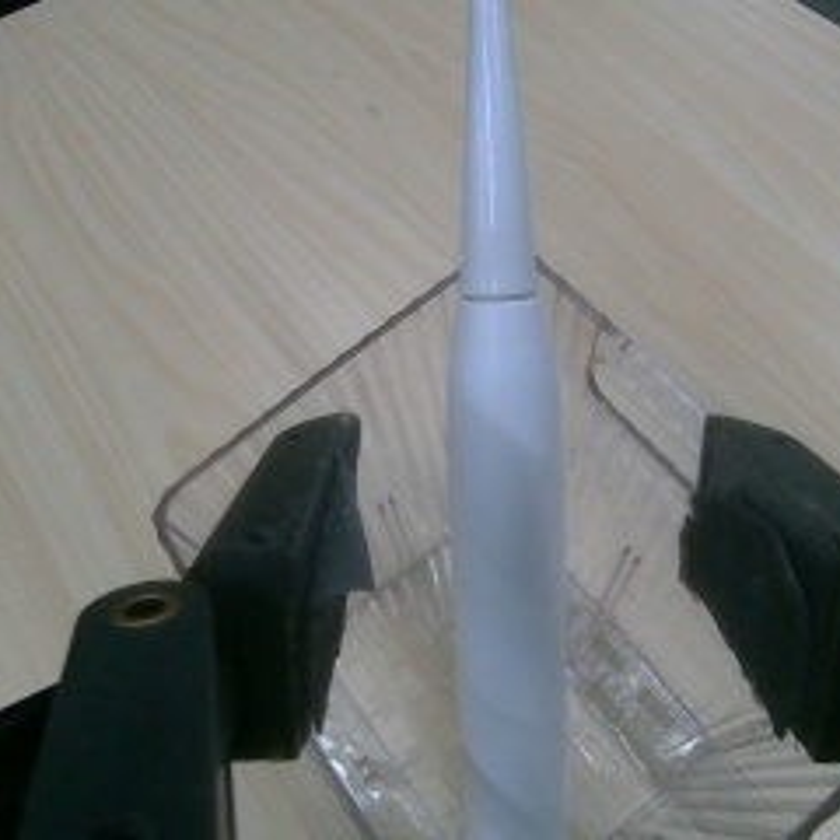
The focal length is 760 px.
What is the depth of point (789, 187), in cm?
31.1
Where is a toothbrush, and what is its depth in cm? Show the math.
Location: (502, 369)
Edges: (448, 420), (557, 419)
Span in the image = √((557 - 448)² + (420 - 419)²) = 109 px
Physical span ≈ 2.1 cm
Depth = focal length × physical span / span in the image = 760 × 2.1 / 109 = 14.6 cm
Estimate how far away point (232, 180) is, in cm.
33.0
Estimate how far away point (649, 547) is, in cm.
18.2
